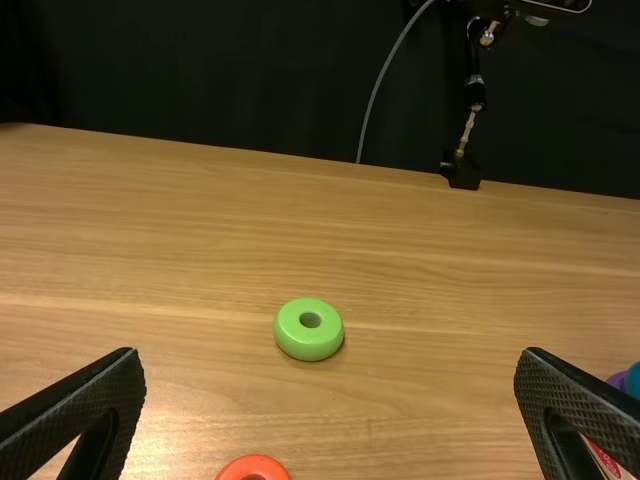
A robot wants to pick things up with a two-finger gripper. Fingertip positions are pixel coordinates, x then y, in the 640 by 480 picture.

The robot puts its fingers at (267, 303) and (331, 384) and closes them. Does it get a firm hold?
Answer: Yes

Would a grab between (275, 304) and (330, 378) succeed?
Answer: Yes

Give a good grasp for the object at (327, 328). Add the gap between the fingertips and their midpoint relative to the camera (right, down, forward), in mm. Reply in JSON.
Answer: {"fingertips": [[259, 327], [355, 344]], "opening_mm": 73, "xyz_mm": [-12, 74, 296]}

